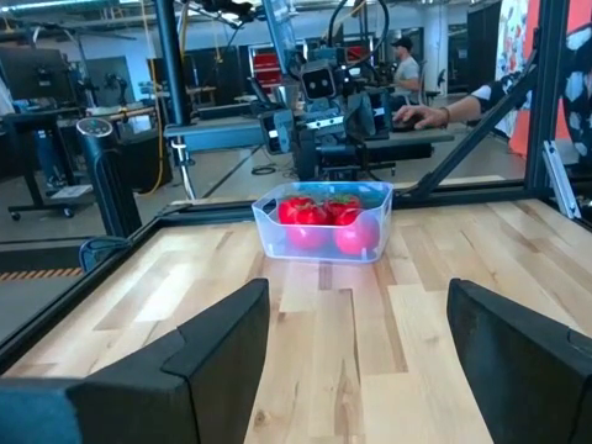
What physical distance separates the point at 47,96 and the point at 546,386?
4.624 m

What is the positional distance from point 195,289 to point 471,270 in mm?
368

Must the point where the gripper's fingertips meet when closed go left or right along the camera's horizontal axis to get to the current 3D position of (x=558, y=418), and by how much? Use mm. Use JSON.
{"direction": "right", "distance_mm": 24}

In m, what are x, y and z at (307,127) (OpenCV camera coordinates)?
(0.018, -0.137, 0.580)

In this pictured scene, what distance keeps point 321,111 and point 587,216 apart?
0.557 metres

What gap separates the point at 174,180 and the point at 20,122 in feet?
5.186

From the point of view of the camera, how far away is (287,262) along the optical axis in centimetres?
59.3

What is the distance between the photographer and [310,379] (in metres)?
0.360

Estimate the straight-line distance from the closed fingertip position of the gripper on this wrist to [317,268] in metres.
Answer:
0.455

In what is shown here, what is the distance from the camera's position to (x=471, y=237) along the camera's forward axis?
1.955ft

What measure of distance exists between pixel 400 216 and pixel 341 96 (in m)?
0.253

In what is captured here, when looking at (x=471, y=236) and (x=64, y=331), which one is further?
(x=471, y=236)

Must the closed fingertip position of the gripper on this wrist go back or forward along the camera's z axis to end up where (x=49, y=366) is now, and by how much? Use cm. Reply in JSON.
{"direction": "forward", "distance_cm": 31.9}

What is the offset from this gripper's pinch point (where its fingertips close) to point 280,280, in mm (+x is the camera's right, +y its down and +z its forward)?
(-38, 59, 434)

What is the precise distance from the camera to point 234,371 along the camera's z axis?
0.078 meters

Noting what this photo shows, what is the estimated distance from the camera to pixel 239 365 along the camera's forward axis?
0.081m

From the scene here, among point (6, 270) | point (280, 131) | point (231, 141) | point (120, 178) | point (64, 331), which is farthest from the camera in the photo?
point (6, 270)

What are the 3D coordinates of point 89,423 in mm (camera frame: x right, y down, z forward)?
(-20, 19, 39)

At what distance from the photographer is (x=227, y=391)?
0.074m

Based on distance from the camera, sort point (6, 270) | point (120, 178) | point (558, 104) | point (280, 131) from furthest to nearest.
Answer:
point (6, 270) → point (120, 178) → point (558, 104) → point (280, 131)

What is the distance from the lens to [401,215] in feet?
2.353

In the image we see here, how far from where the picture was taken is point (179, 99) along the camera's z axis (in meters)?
1.130

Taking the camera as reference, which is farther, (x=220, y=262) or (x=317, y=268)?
(x=220, y=262)

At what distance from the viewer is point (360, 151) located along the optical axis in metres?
0.721

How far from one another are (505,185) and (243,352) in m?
0.799

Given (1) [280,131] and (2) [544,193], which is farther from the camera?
(2) [544,193]

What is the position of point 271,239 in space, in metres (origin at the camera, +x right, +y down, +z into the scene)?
(-0.034, 0.027, 0.598)
